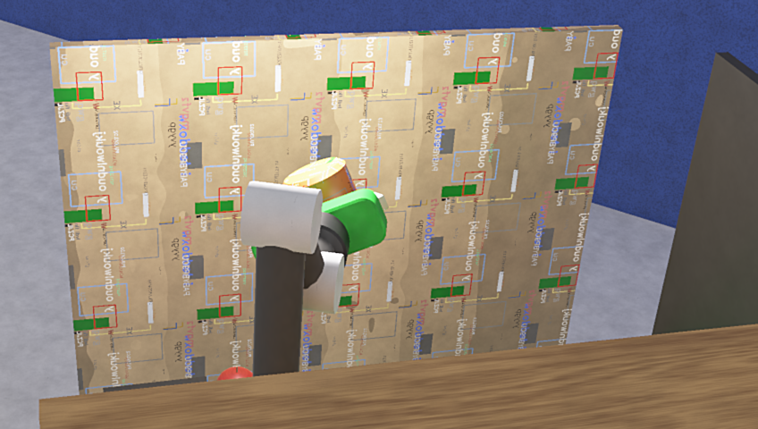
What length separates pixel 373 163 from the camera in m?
1.932

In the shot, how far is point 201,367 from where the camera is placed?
2.058 m

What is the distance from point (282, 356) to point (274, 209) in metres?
0.162

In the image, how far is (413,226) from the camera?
2018mm

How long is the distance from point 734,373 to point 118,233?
1218 mm

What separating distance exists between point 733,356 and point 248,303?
4.063 feet

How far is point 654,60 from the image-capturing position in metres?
3.542

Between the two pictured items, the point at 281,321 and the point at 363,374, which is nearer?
the point at 363,374

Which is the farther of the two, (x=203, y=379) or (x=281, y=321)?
(x=203, y=379)

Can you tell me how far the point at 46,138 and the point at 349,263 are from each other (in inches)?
90.92

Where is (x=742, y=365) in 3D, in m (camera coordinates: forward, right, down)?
(0.893, 0.286, 0.119)

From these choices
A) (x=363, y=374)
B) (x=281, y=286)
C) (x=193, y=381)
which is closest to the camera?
(x=363, y=374)

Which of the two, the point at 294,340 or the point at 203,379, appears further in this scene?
the point at 203,379

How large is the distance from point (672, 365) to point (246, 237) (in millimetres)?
412

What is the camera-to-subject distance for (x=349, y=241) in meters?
1.286

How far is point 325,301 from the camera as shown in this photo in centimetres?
114.8

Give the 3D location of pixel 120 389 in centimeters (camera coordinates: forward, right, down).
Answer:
(158.6, -36.2, 24.4)

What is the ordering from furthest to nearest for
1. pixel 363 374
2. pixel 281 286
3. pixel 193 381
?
pixel 193 381
pixel 281 286
pixel 363 374

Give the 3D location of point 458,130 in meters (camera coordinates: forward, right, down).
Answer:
(1.941, 0.135, -0.145)

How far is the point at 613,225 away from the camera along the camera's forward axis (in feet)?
12.256

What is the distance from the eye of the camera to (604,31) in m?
1.915

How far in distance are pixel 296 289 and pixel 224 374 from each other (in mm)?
561

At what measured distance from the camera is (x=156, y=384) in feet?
5.248
